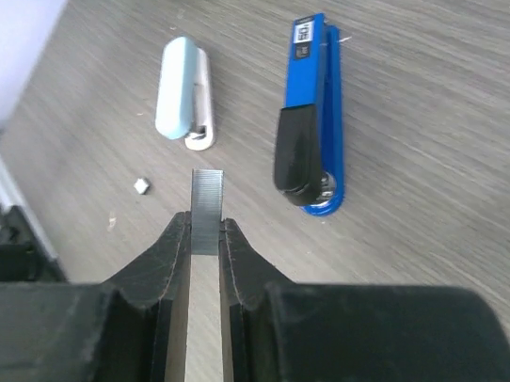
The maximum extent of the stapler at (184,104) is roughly 9.9 cm.
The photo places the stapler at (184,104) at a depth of 31.9 cm.
